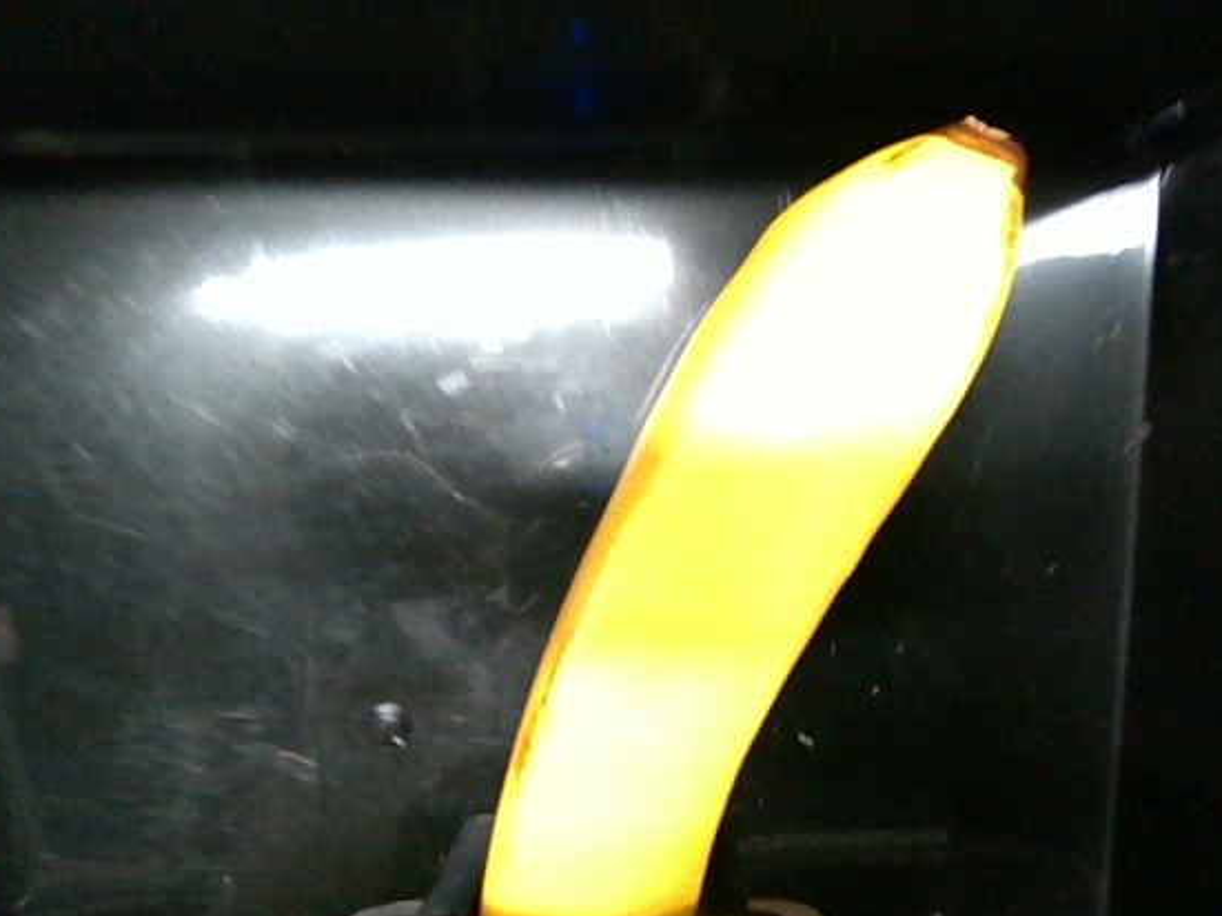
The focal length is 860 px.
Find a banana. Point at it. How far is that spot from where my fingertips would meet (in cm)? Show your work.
Where the fingertips would meet: at (598, 867), depth ≈ 16.4 cm
Banana: at (830, 364), depth ≈ 10.3 cm
Ahead = object depth − fingertip depth = 10.3 − 16.4 = -6.1 cm
Right of the fingertips ≈ 3.2 cm
Down from the fingertips ≈ -8.4 cm
Total distance = √(ahead² + right² + down²) = √((-6.1)² + 3.2² + (-8.4)²) = 10.9 cm
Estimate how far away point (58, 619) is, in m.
0.163
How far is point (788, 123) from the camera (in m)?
0.152
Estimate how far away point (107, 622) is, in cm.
16.3
